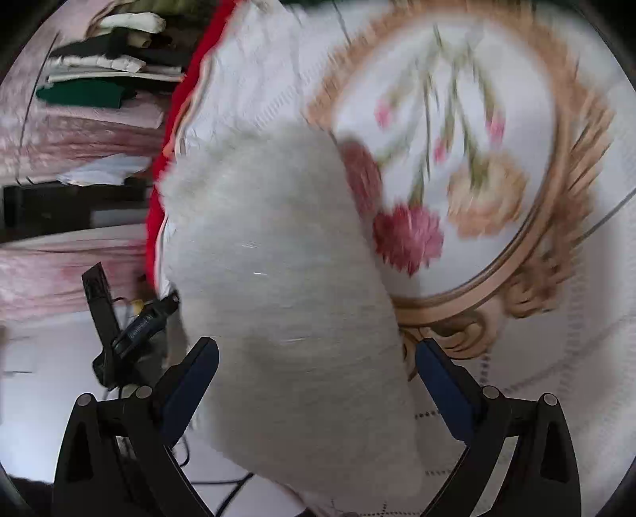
So how far away from us is point (482, 431) in this picture in inches?
Answer: 1.8
